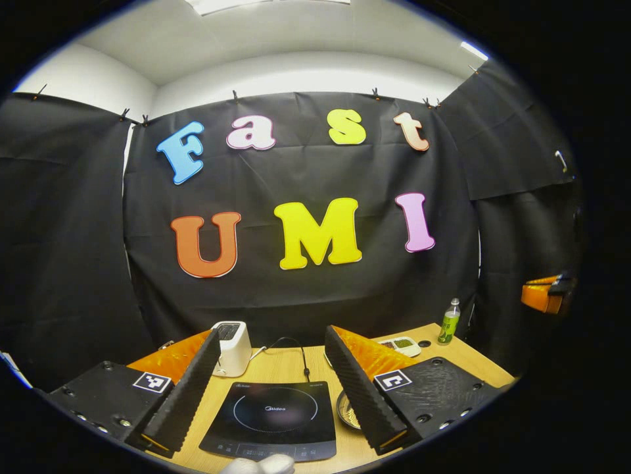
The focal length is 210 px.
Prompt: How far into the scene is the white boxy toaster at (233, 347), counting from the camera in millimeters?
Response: approx. 492 mm

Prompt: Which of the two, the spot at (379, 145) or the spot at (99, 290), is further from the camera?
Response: the spot at (379, 145)

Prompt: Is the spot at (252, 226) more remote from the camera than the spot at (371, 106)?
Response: no

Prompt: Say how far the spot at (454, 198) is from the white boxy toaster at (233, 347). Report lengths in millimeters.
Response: approx. 1211 mm

